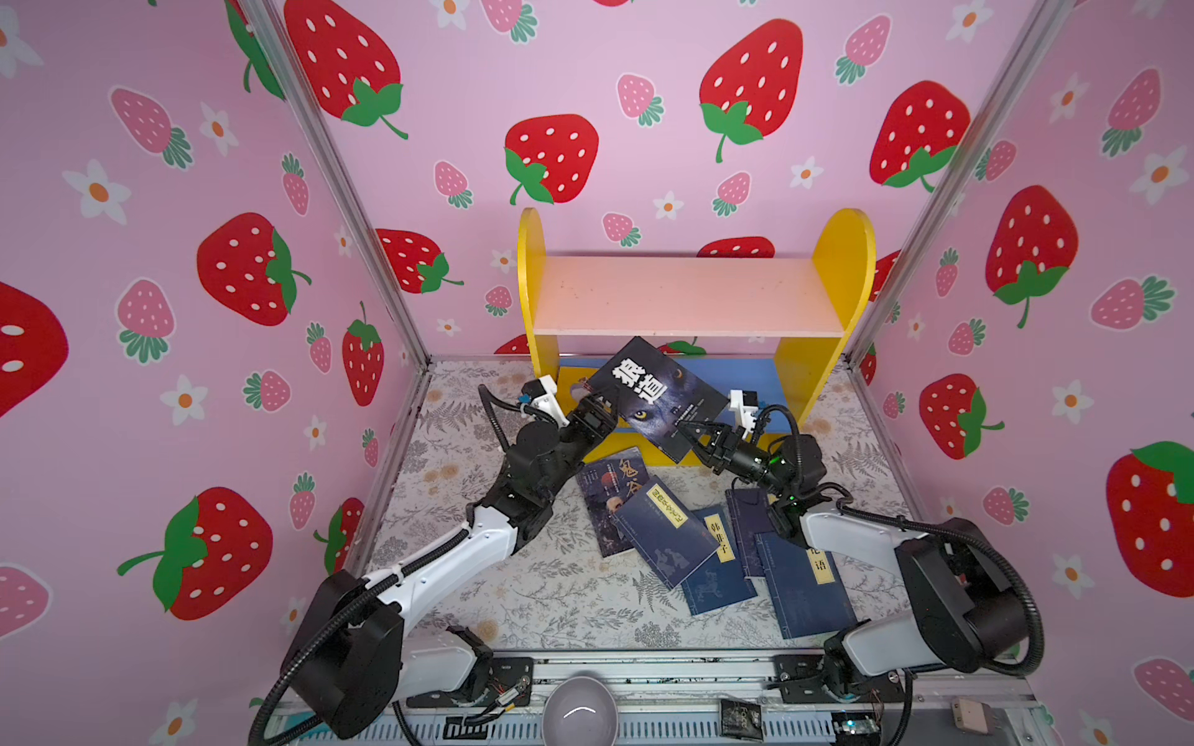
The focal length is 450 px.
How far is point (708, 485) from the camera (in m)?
0.99
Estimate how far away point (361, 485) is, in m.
1.00
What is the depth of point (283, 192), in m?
0.77
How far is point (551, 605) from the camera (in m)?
0.84
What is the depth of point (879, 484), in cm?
99.6
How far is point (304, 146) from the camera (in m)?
0.83
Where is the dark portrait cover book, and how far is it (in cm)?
(606, 484), 97.8 cm
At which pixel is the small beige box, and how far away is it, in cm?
(969, 716), 70.4 cm
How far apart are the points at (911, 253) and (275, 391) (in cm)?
128.6
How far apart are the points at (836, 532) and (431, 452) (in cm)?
84.9
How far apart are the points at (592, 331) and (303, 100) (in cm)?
64.1
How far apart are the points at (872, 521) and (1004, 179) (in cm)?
70.8
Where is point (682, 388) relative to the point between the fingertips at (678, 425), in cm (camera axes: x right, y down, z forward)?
1.0, -6.5, 2.7
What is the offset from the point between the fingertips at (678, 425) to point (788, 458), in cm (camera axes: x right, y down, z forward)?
13.9, 4.0, -12.9
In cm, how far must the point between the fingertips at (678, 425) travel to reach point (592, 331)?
21.7
